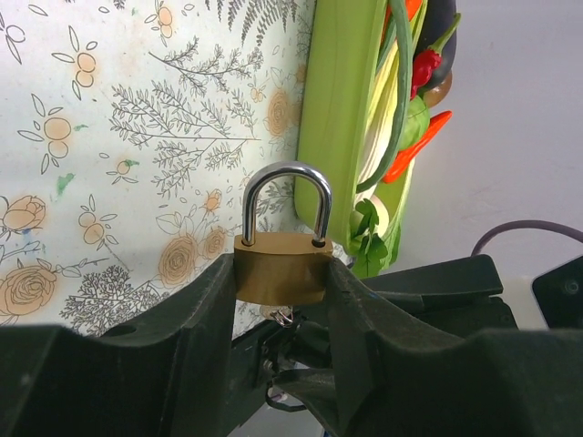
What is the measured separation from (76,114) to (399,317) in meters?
0.18

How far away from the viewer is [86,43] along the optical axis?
176 millimetres

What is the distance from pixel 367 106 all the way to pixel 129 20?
0.21 meters

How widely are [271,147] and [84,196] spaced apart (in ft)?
0.63

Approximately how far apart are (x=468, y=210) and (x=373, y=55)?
1.455 ft

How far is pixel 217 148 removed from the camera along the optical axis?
0.921ft

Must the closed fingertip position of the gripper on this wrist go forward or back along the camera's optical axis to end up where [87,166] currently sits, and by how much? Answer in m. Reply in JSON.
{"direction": "forward", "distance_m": 0.042}

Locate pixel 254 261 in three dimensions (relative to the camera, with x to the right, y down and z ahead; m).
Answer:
(-0.011, 0.015, 0.136)

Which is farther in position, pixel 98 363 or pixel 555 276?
pixel 555 276

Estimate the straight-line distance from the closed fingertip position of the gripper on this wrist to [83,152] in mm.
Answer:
125

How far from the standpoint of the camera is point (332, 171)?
360 mm

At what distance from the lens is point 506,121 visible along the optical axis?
0.60 metres

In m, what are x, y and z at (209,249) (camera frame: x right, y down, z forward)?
(-0.063, 0.024, 0.304)

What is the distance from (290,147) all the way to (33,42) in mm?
256

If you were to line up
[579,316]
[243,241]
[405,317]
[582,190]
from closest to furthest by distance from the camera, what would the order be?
1. [405,317]
2. [243,241]
3. [579,316]
4. [582,190]

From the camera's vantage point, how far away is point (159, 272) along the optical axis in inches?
10.16

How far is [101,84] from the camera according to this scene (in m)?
0.19

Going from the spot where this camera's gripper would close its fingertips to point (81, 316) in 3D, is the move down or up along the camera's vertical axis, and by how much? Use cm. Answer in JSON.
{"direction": "down", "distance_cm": 3.8}

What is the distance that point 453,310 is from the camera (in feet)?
0.65

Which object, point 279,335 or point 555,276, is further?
point 279,335

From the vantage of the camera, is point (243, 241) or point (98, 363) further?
point (243, 241)

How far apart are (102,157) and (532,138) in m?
0.66

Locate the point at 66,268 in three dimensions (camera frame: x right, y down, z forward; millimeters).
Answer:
(-120, 25, 194)

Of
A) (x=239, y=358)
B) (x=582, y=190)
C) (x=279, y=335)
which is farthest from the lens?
(x=582, y=190)

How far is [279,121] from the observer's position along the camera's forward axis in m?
0.35

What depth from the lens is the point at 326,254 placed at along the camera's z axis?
137 millimetres

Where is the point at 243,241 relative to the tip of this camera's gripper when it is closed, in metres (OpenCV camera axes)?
(-0.014, -0.010, -0.010)
